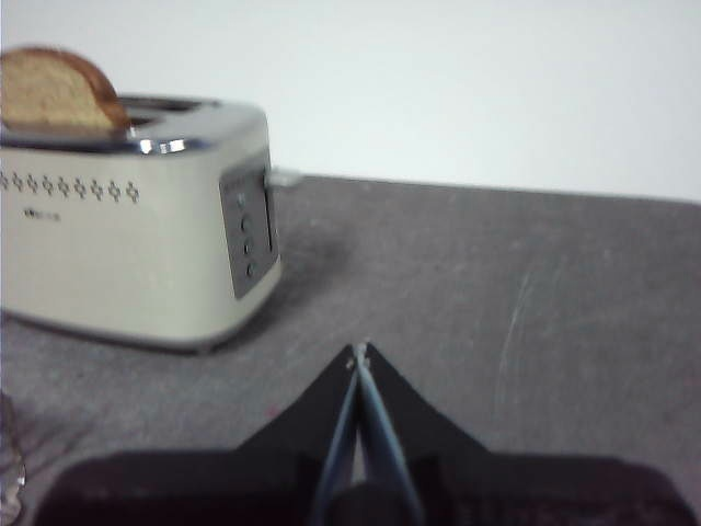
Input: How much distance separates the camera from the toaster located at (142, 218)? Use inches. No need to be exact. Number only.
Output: 13
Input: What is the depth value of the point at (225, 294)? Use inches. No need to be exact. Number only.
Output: 15
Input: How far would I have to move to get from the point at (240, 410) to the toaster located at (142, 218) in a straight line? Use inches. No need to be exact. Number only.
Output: 6
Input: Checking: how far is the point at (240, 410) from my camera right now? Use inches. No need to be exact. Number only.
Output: 14
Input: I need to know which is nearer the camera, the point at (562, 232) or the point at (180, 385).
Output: point at (180, 385)
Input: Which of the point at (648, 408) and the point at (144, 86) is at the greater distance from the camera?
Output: point at (144, 86)
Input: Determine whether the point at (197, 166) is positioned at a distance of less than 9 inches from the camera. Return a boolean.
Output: false
